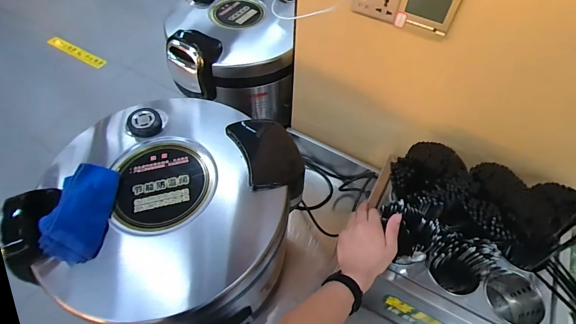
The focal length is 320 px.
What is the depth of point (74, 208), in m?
0.450
